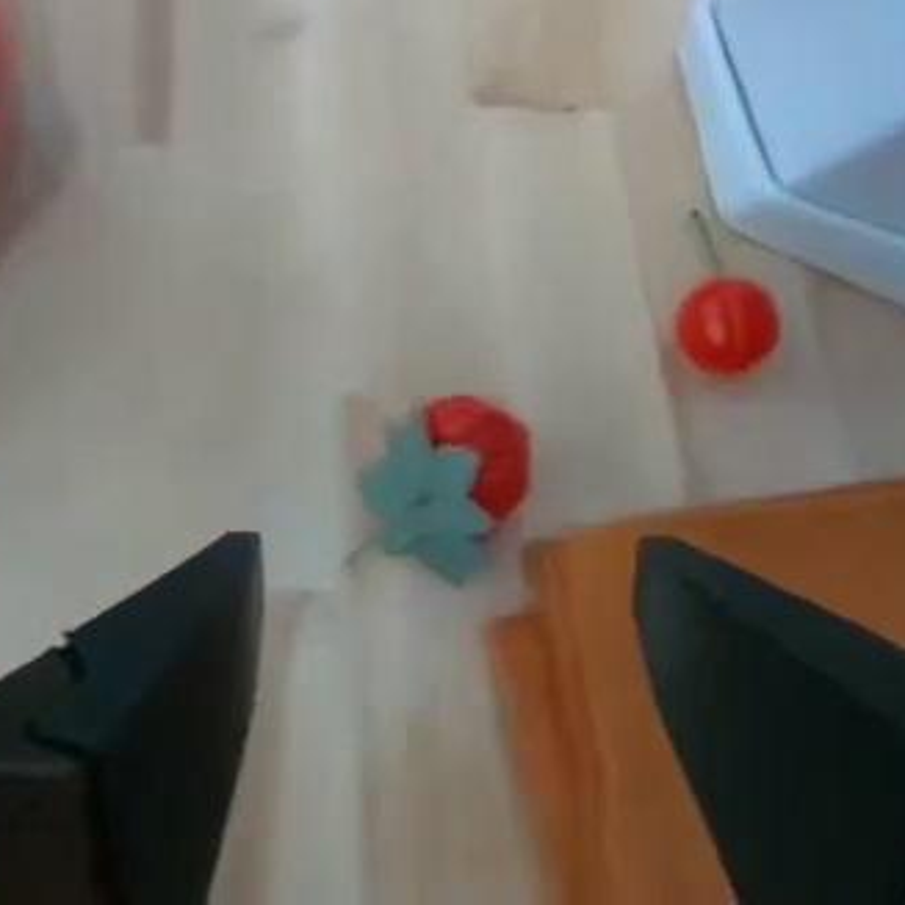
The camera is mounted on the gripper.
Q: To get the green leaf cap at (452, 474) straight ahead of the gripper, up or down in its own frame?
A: Down
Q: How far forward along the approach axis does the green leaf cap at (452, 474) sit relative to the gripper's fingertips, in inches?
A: 3.9 inches
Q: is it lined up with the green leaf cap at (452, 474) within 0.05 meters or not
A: Yes
